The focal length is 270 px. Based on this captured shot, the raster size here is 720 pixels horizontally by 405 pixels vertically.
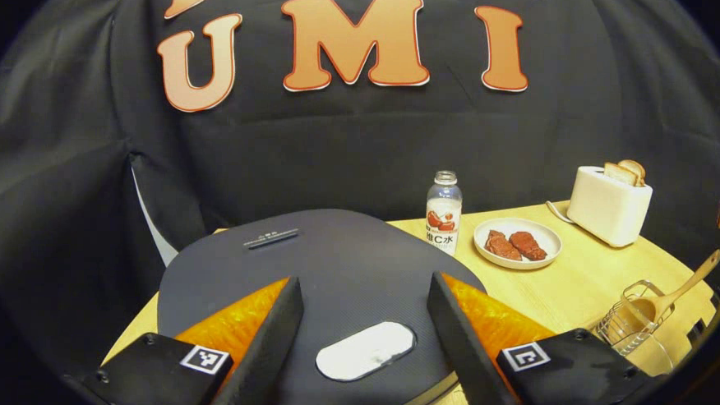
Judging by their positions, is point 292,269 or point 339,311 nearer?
point 339,311

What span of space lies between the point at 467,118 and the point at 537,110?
0.795ft

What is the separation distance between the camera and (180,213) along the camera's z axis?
0.78 meters

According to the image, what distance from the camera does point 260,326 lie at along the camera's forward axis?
0.10 m

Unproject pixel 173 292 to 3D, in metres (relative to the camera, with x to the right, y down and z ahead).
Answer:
(-0.140, 0.080, 0.151)

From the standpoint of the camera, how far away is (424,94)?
1.893 feet

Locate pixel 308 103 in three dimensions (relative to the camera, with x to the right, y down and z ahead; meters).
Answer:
(-0.126, -0.273, 0.588)

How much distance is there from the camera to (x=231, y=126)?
0.62m

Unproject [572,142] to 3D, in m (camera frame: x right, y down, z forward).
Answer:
(0.686, -0.208, 0.620)

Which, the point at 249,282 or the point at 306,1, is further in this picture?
the point at 306,1

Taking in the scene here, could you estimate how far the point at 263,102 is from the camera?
58.5 centimetres

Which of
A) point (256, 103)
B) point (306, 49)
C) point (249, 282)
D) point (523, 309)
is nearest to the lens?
point (249, 282)

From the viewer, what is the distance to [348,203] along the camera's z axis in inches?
28.07

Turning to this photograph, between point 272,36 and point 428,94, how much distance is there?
1.405 ft

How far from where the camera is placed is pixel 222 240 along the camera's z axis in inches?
8.80

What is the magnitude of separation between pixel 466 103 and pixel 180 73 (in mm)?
802

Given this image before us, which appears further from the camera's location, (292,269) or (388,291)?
(292,269)

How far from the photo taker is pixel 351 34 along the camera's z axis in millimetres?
503

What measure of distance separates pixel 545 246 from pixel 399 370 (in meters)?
0.52

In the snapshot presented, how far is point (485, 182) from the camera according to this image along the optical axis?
68.3 cm

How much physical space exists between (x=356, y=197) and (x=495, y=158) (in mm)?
407

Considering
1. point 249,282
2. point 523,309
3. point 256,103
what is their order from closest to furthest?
1. point 249,282
2. point 523,309
3. point 256,103

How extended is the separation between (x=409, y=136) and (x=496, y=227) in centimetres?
32.8
